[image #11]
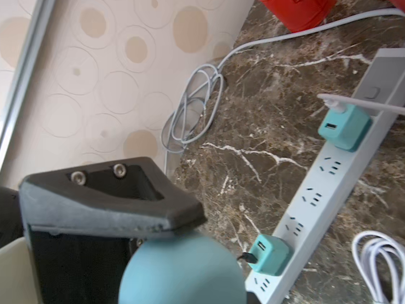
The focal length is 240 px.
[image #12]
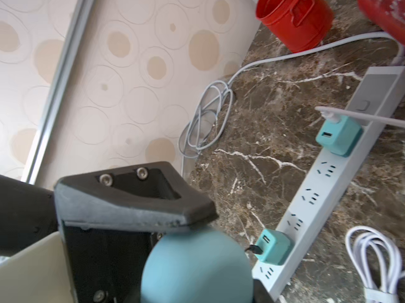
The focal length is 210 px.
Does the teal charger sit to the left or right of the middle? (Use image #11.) right
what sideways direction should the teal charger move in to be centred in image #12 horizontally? left
